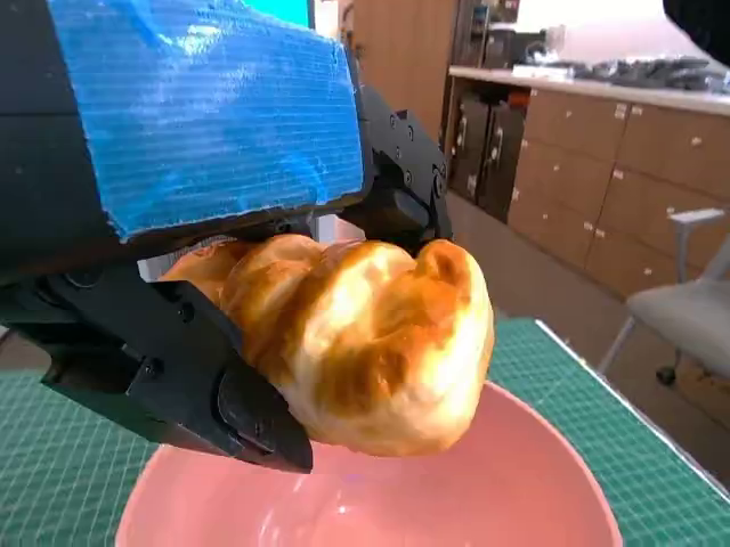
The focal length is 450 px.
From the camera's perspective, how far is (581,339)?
1.716 m

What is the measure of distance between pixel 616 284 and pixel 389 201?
2168 mm

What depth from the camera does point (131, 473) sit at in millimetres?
301

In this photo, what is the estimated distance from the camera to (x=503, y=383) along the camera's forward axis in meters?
0.401

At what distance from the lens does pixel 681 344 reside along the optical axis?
1.079 meters

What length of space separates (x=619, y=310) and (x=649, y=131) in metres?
0.740

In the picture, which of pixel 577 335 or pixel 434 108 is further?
pixel 434 108

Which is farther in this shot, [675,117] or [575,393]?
[675,117]

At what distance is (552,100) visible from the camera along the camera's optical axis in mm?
2242

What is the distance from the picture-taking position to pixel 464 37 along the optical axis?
10.521 feet

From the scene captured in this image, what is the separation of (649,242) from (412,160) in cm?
204.2

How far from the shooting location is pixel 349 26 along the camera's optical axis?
3.404 metres

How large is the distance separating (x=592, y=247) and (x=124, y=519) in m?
2.266

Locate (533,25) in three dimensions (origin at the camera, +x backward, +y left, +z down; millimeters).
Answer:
(-2839, -1086, -1607)

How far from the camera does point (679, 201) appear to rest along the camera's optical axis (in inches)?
66.39

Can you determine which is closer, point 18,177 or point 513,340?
point 18,177

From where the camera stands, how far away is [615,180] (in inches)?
76.41

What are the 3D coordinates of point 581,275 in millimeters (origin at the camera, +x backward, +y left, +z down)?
(-2197, -1073, -5)

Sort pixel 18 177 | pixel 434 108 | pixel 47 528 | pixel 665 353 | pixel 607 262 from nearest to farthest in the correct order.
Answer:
pixel 18 177, pixel 47 528, pixel 665 353, pixel 607 262, pixel 434 108

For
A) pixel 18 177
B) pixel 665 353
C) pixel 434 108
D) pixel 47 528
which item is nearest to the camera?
pixel 18 177

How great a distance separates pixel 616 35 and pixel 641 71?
0.446 metres

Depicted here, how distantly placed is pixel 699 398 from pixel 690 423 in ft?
0.415

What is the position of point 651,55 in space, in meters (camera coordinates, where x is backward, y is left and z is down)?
(-2.136, -1.390, -1.067)
